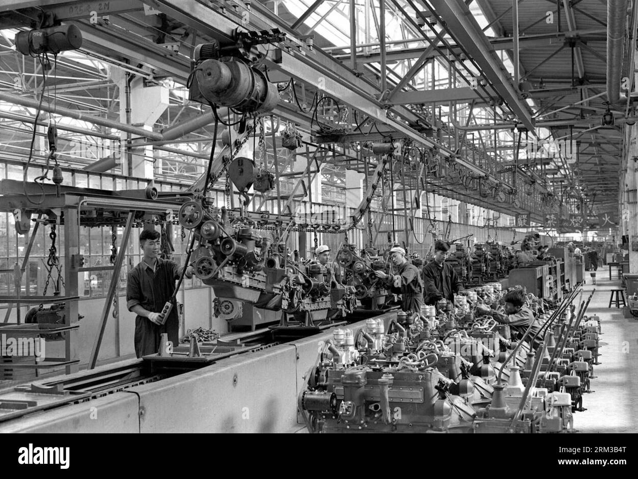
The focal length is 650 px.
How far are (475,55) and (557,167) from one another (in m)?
17.2

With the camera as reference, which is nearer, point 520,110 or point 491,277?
point 520,110

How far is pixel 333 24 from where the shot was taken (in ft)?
34.3

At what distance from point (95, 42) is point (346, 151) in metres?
8.39

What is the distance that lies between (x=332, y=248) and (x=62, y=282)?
23.2ft

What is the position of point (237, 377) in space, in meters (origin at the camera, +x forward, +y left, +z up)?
(4.27, 0.53, -0.90)

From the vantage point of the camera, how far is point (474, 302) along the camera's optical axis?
25.3 ft

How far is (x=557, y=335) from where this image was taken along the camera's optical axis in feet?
24.2

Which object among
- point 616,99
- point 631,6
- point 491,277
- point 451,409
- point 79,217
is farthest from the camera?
point 491,277

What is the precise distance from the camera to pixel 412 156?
37.8 ft

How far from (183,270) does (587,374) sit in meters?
4.29

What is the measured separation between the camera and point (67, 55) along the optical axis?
14.2 metres

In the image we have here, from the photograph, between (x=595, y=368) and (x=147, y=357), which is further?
(x=595, y=368)

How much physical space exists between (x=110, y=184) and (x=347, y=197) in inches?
385

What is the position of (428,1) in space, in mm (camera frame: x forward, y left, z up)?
(4648, -782, 1697)

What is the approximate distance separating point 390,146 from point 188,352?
15.0 ft

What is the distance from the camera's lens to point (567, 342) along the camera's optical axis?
23.0 ft

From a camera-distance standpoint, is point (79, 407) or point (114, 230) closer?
point (79, 407)

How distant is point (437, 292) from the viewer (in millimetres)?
8102

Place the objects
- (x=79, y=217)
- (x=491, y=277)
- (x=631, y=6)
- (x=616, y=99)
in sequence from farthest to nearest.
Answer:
(x=491, y=277)
(x=616, y=99)
(x=631, y=6)
(x=79, y=217)

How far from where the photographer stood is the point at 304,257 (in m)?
13.9

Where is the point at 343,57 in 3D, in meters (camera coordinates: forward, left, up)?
(9.15, -0.34, 2.56)

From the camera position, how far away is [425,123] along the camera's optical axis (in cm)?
852
